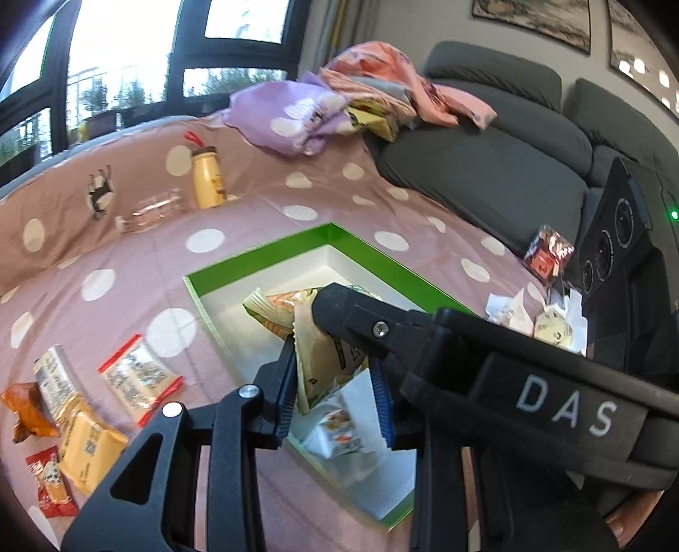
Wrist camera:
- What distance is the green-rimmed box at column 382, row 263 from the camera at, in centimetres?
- Close to 30.1 centimetres.
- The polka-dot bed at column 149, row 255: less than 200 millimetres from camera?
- Nope
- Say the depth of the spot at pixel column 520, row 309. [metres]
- The camera is 0.315 metres from the spot at pixel column 520, row 309.
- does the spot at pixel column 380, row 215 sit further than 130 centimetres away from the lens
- Nope
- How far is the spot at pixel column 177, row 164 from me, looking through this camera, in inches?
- The camera is 17.7 inches from the spot at pixel column 177, row 164.
